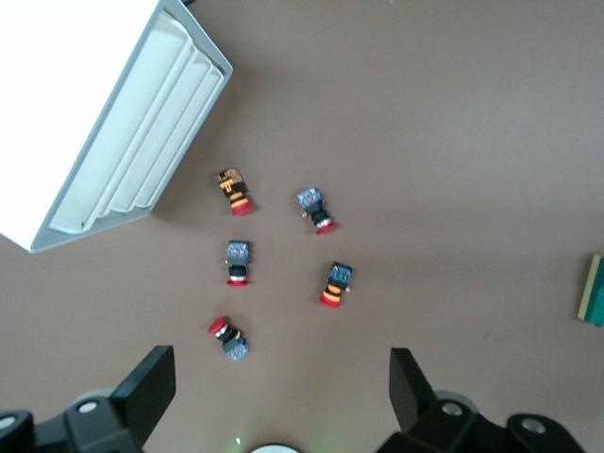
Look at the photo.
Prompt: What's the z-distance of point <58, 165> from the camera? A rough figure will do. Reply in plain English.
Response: It's about 34 centimeters away.

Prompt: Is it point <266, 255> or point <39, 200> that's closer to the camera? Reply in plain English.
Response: Point <39, 200> is closer.

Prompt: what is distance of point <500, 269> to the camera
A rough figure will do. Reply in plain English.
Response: 65 centimeters.

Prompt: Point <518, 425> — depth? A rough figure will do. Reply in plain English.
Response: Point <518, 425> sits about 10 centimeters away.

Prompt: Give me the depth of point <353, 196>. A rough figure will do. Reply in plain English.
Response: I'd estimate 63 centimeters.

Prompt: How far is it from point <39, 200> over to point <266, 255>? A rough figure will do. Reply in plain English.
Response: About 36 centimeters.

